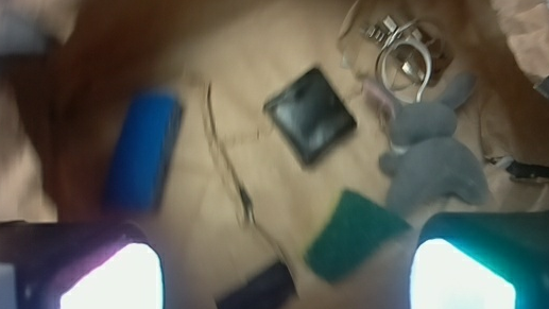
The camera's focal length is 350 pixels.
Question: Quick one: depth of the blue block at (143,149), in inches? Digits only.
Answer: 8.2

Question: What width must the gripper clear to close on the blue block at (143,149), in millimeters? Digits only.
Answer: 33

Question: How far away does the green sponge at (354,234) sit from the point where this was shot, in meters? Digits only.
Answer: 0.198

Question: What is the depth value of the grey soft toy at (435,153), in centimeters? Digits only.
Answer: 19.2

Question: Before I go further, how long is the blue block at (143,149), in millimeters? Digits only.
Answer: 76

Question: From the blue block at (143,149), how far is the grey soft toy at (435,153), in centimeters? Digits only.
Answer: 16.9

